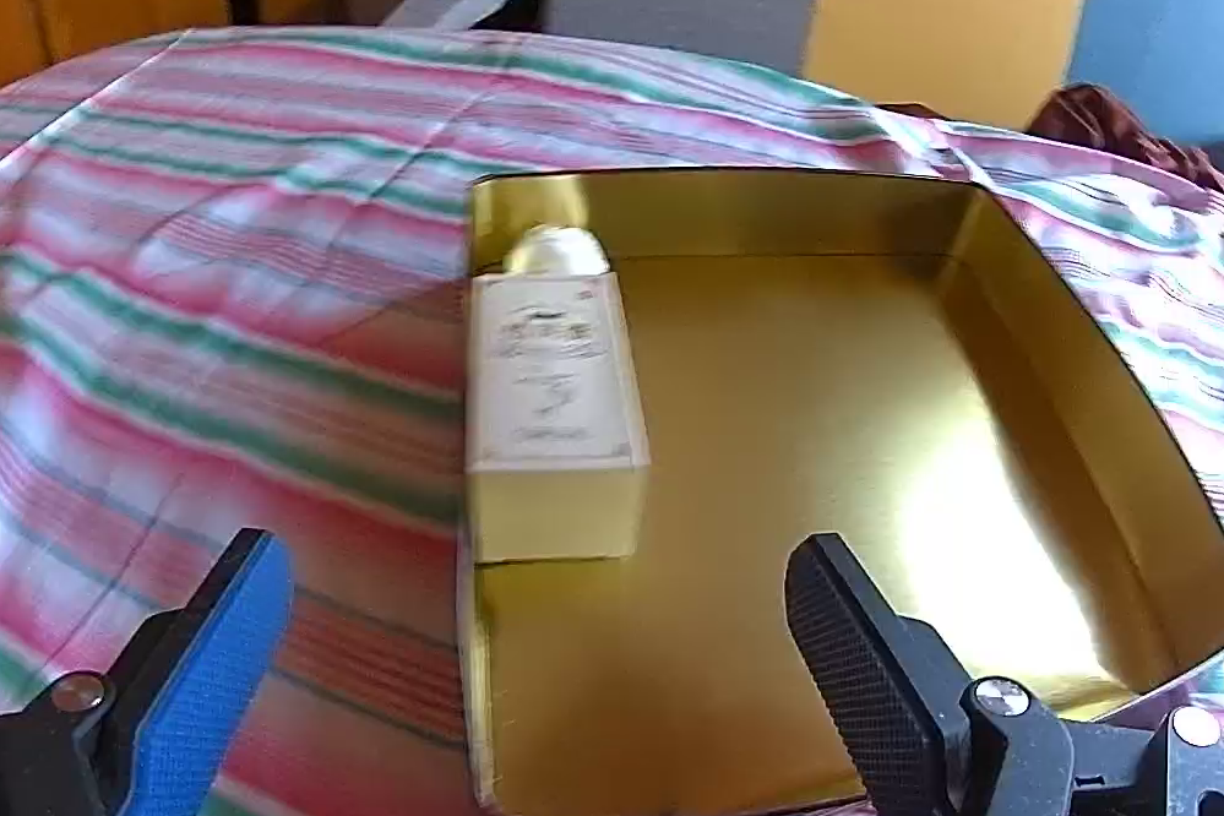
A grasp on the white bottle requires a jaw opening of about 54 mm.
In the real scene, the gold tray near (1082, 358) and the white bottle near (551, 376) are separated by 248 mm, point to point.
